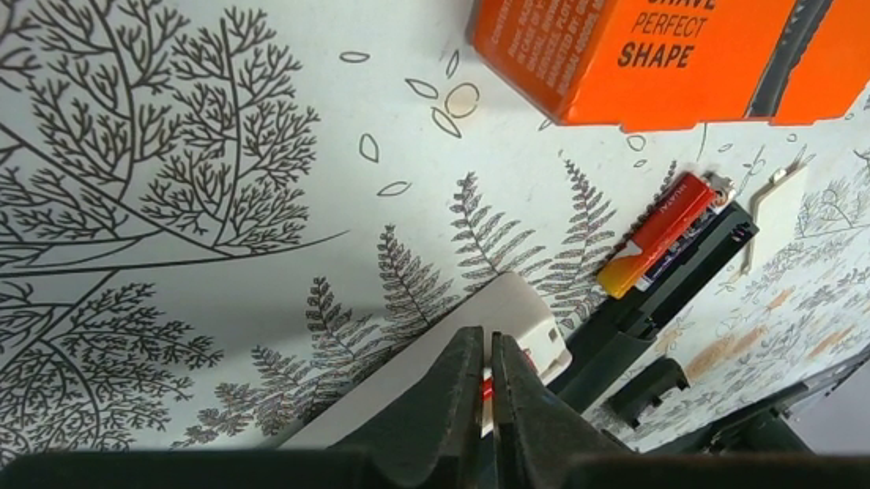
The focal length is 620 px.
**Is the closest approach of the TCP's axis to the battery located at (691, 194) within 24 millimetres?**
No

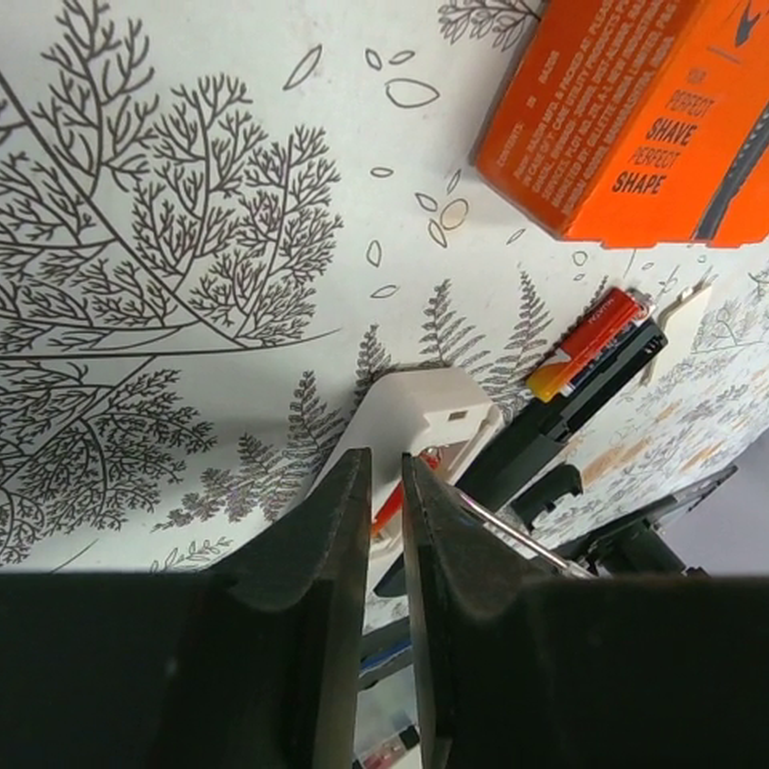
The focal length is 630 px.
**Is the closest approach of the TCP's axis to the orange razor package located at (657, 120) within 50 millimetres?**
No

